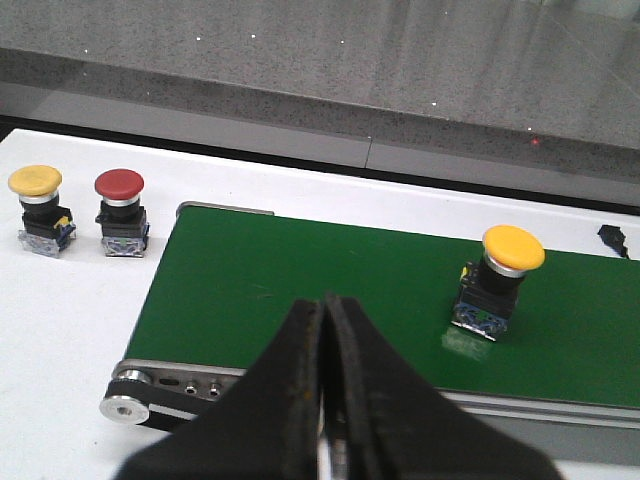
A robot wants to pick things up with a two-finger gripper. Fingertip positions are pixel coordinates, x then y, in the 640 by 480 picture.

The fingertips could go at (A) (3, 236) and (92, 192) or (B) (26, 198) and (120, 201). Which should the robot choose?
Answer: A

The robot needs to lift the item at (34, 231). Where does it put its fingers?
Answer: [[1, 214], [81, 199]]

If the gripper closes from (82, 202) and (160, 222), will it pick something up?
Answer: Yes

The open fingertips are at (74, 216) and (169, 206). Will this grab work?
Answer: Yes

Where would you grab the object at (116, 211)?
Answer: [[85, 213], [159, 205]]

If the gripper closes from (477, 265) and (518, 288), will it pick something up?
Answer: No

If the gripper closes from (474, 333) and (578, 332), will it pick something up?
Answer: No

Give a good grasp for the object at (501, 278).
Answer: [[455, 255], [541, 299]]

